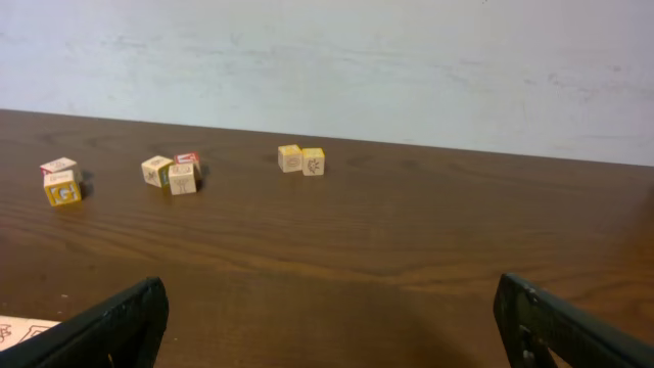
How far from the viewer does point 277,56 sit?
0.543 metres

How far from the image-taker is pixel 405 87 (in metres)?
0.543

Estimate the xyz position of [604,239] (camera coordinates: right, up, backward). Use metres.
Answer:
(0.336, -0.069, -0.393)

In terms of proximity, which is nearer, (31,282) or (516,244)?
(31,282)

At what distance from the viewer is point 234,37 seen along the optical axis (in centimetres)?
53.7

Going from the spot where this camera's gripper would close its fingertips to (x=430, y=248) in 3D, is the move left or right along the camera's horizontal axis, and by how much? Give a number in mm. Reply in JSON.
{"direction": "right", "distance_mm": 117}

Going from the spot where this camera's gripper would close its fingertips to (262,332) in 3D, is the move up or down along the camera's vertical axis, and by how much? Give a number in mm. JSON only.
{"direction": "down", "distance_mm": 87}

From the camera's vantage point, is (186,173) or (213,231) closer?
(213,231)

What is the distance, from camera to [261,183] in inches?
18.19

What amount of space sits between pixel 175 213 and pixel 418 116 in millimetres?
406

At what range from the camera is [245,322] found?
0.275 metres

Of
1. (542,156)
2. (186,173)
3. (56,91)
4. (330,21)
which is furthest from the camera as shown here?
(56,91)

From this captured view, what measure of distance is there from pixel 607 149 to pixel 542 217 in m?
0.258

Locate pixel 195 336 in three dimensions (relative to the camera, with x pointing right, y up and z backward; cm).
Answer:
(-10.2, -12.3, -26.2)

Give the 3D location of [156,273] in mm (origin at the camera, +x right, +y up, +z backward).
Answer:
(-159, -87, -314)

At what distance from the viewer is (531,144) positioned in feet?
1.858

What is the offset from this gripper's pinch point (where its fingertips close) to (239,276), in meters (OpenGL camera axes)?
(-0.081, -0.055, -0.222)

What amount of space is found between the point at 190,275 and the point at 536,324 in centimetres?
30.2

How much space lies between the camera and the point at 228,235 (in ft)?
1.201

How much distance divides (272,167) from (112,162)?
23.8 centimetres

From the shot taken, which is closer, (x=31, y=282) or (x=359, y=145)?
(x=31, y=282)

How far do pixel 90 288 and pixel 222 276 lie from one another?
115 mm

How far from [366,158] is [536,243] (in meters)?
0.263

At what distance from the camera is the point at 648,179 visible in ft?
1.751

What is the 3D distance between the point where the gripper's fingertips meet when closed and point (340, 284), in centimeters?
22.9

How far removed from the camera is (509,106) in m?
0.540

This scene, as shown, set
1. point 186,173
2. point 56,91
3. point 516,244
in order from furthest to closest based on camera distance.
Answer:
point 56,91 → point 186,173 → point 516,244
